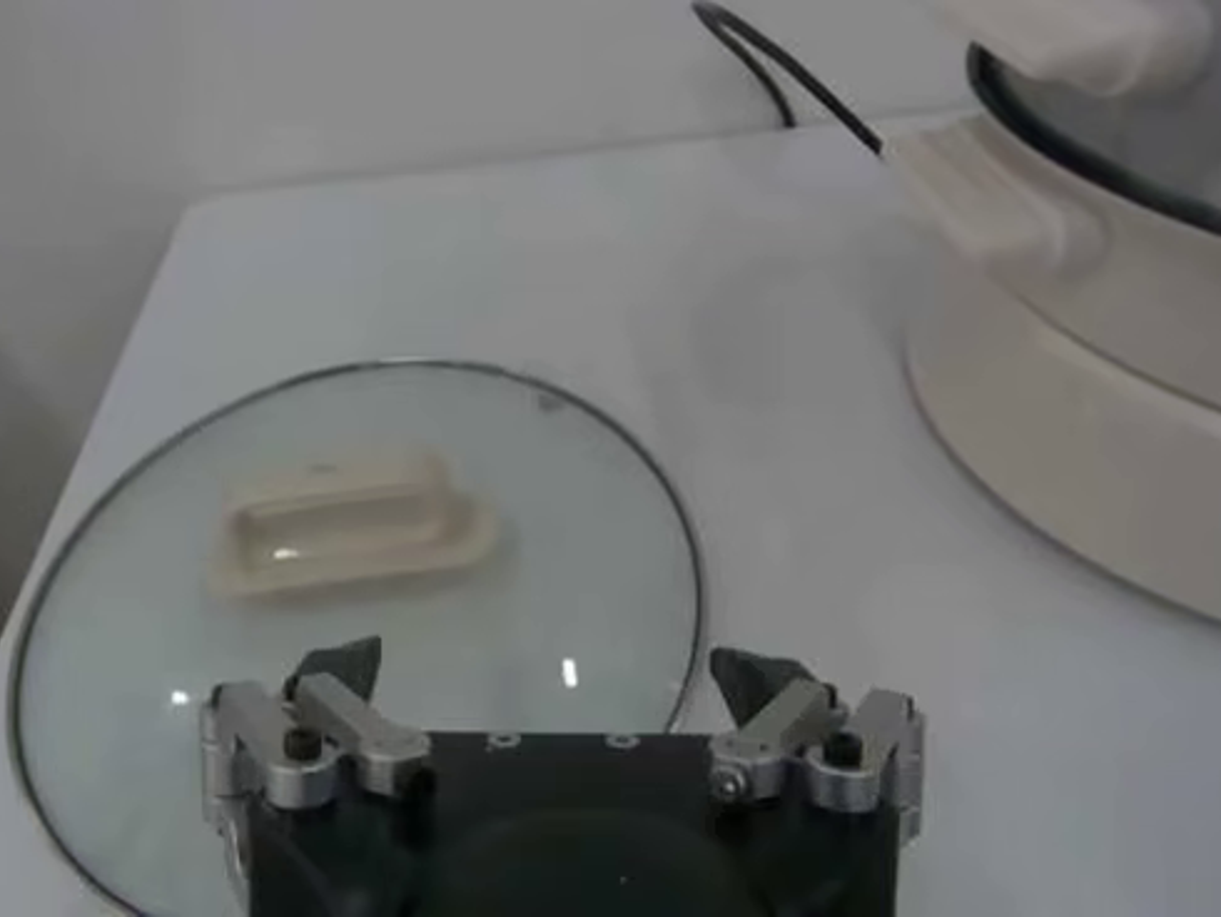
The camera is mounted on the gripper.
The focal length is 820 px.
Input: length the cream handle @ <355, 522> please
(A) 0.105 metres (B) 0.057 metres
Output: (A)
